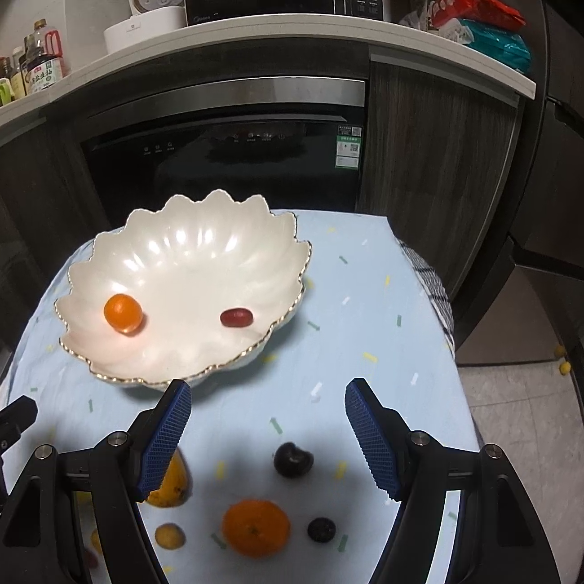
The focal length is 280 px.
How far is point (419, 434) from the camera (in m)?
0.072
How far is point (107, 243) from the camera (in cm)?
32.1
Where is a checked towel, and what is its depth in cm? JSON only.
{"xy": [430, 282], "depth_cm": 31.6}
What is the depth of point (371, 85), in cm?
32.0
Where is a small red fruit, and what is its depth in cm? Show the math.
Pixel: (236, 316)
Edges: (220, 318), (253, 318)
Span in pixels = 253 - 220 = 33 px
Physical span ≈ 3.4 cm
Distance = focal length * physical span / span in pixels = 280 * 3.4 / 33 = 28.8 cm
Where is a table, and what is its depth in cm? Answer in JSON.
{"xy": [412, 341], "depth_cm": 25.8}
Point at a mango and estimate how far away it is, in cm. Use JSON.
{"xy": [173, 483], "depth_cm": 16.7}
